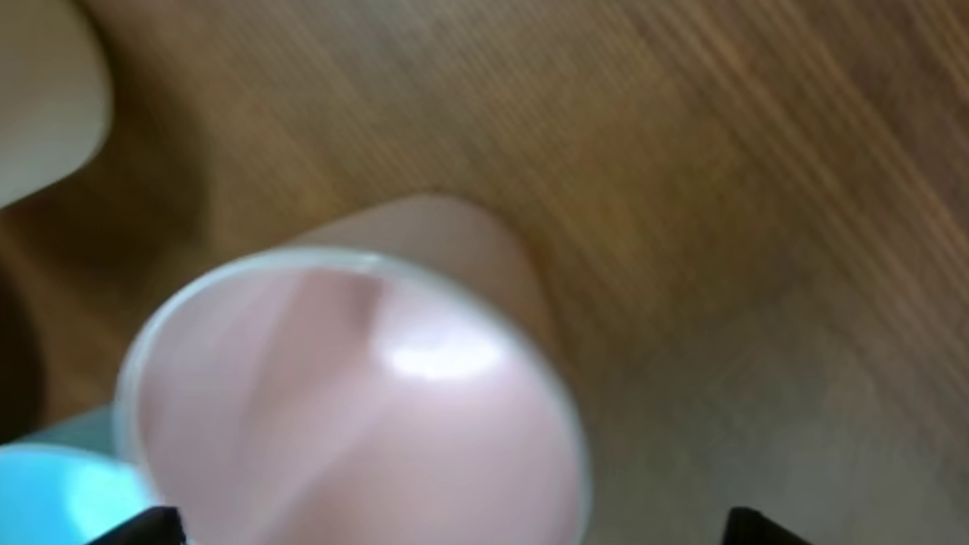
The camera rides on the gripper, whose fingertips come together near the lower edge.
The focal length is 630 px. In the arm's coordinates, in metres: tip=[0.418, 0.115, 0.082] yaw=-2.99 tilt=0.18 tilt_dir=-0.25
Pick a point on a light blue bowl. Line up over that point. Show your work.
Light blue bowl: at (35, 497)
Going straight down, the gripper lands at: (507, 314)
Gap right in the picture ≈ -0.163 m
Gap up in the picture ≈ -0.076 m
Picture right, in the arm's axes = (cos(yaw), sin(yaw)) = (cos(-2.99), sin(-2.99)) = (-0.989, -0.151)
Picture up, in the arm's axes = (-sin(yaw), cos(yaw)) = (0.151, -0.989)
Move = gap right · picture right + gap up · picture up = -0.163 · (-0.989, -0.151) + (-0.076) · (0.151, -0.989) = (0.150, 0.100) m
Goal = tip + move = (0.418, 0.115) + (0.150, 0.100) = (0.568, 0.215) m
Distance to move = √(0.150² + 0.100²) = 0.180 m
Lined up before moving (within 0.02 m)? 0.180 ≥ 0.02, so no
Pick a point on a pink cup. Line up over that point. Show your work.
Pink cup: at (346, 411)
Going straight down, the gripper lands at: (507, 314)
Gap right in the picture ≈ -0.038 m
Gap up in the picture ≈ -0.016 m
Picture right, in the arm's axes = (cos(yaw), sin(yaw)) = (cos(-2.99), sin(-2.99)) = (-0.989, -0.151)
Picture up, in the arm's axes = (-sin(yaw), cos(yaw)) = (0.151, -0.989)
Move = gap right · picture right + gap up · picture up = -0.038 · (-0.989, -0.151) + (-0.016) · (0.151, -0.989) = (0.035, 0.022) m
Goal = tip + move = (0.418, 0.115) + (0.035, 0.022) = (0.453, 0.137) m
Distance to move = √(0.035² + 0.022²) = 0.041 m
Lined up before moving (within 0.02 m)? 0.041 ≥ 0.02, so no
